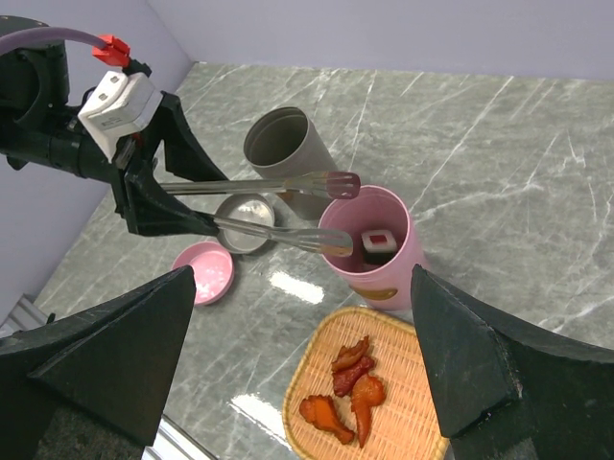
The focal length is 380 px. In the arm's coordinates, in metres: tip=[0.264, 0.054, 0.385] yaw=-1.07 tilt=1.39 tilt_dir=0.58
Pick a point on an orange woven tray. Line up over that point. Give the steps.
Orange woven tray: pixel (406, 428)
Spot straight below the gripper: (431, 383)
Offset right in the image ≈ -0.033 m
Offset up in the image ≈ -0.049 m
Image right, in the arm's axes = (cos(yaw), sin(yaw)) = (cos(-1.07), sin(-1.07)) = (0.480, -0.877)
Image up, in the arm's axes = (-sin(yaw), cos(yaw)) = (0.877, 0.480)
Move = offset right × image right + offset up × image up = -0.033 × (0.480, -0.877) + (-0.049) × (0.877, 0.480) = (-0.059, 0.005) m
Goal = tip + move = (0.264, 0.054) + (-0.059, 0.005) = (0.205, 0.059) m
Distance to move = √((-0.059)² + 0.005²) = 0.059 m
Lined up before the move (within 0.02 m)? 0.059 ≥ 0.02, so no
